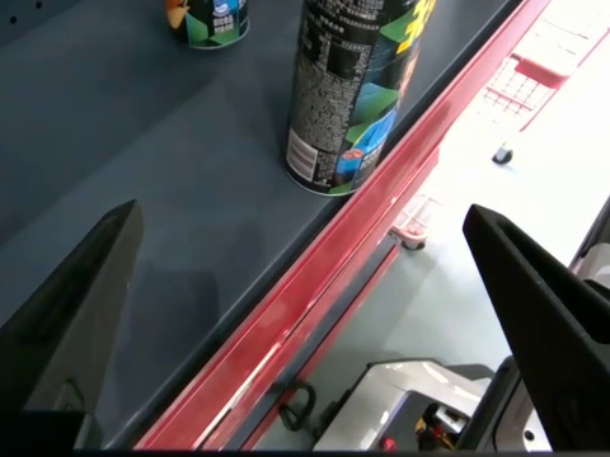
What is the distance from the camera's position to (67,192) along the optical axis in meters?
0.27

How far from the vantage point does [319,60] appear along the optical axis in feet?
0.65

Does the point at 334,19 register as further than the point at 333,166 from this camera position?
No

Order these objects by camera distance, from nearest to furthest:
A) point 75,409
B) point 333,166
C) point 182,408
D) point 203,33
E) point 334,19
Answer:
point 75,409 < point 334,19 < point 182,408 < point 333,166 < point 203,33

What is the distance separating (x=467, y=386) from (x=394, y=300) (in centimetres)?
34.9

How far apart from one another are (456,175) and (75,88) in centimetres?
138.9

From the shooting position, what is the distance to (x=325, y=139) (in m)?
0.24

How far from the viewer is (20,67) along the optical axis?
31.1 centimetres

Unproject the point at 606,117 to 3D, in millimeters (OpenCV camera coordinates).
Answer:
(1176, -434, 1718)

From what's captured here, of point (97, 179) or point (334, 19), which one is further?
point (97, 179)

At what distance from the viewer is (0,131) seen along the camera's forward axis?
28.3 cm

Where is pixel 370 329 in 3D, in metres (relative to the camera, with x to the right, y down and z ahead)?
(0.193, 0.301, 1.248)

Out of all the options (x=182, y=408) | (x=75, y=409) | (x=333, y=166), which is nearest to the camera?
(x=75, y=409)

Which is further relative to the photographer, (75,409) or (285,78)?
(285,78)

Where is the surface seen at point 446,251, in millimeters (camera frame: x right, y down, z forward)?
(459, 78, 1389)

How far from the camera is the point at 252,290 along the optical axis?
24.8cm

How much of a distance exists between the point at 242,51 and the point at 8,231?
22.1cm

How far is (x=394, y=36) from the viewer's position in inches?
7.19

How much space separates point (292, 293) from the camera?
0.863ft

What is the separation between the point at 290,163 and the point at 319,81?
8.1 cm

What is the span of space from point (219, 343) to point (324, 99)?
0.472ft

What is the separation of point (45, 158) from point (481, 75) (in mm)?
366

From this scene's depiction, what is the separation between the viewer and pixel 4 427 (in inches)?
2.35
